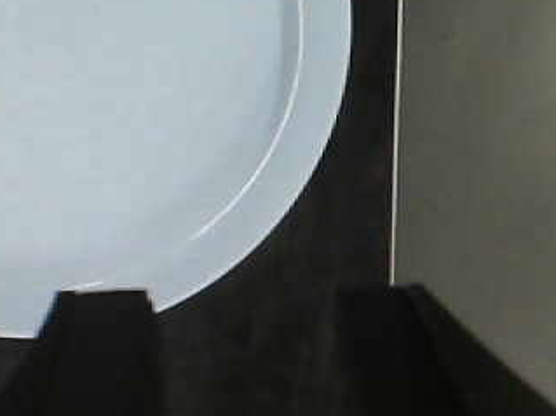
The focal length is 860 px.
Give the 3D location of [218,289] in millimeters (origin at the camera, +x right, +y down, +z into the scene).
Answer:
(-19, 26, 275)

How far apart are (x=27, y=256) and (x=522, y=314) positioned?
0.93 meters

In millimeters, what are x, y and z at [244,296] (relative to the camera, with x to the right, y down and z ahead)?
(-11, 28, 276)

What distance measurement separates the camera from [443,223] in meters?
1.11

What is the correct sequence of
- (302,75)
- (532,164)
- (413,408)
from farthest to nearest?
1. (532,164)
2. (302,75)
3. (413,408)

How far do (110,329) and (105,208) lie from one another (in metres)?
0.17

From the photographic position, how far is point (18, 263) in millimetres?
266

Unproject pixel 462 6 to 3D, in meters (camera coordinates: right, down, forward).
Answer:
(0.233, -0.255, 1.078)

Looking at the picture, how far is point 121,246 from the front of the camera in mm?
267

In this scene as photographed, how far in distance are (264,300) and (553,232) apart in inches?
36.51

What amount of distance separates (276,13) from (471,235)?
857 millimetres

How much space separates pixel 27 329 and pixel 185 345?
50 millimetres

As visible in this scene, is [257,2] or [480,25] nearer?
[257,2]

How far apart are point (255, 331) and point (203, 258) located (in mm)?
32

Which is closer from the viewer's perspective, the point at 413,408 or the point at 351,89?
the point at 413,408

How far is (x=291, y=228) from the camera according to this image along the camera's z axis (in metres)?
0.27

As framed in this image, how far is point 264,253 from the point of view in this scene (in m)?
0.28

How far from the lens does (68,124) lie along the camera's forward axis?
26.7cm

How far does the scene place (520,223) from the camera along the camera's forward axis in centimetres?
109.6

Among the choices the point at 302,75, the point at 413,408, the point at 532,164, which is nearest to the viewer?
the point at 413,408

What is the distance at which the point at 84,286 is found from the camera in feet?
0.87

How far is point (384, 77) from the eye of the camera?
27.1 centimetres

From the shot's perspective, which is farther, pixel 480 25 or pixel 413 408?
pixel 480 25
